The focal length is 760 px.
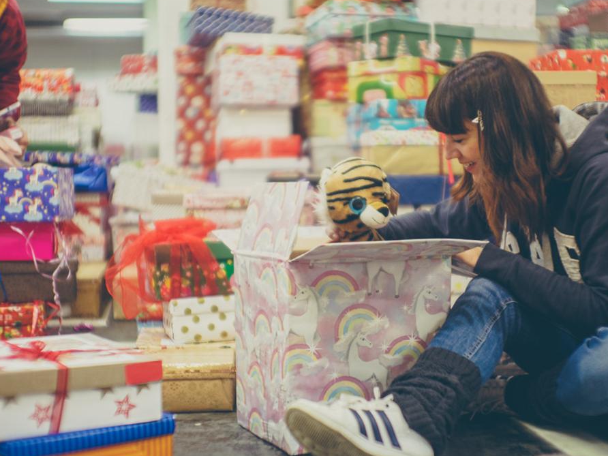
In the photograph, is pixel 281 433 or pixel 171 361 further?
pixel 171 361

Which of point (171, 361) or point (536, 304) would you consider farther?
point (171, 361)

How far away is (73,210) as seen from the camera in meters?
2.98

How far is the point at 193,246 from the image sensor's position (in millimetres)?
2165

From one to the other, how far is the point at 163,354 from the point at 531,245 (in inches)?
36.4

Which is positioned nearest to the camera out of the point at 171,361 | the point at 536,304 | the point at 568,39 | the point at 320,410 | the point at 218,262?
the point at 320,410

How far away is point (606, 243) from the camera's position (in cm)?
143

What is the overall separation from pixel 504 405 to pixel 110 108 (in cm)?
982

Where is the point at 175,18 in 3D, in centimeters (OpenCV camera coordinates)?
(-78, -128, 469)

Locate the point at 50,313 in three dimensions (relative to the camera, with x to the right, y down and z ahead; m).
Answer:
(-0.89, 0.30, 2.72)

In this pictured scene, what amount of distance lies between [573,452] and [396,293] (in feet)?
1.56

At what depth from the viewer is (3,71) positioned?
111 inches

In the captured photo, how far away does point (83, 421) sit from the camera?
128cm

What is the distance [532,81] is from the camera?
5.04 ft

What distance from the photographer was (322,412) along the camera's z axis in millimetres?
1207

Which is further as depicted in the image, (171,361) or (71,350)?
(171,361)

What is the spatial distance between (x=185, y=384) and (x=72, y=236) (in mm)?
1274

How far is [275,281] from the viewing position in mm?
1470

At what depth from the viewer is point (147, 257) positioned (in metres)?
2.19

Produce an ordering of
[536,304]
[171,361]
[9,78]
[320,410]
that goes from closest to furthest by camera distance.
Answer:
[320,410] → [536,304] → [171,361] → [9,78]

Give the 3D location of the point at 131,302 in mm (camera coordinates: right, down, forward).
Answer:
(-528, 230, 2364)

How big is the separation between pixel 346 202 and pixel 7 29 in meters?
1.75

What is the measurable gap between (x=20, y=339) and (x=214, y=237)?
820 millimetres
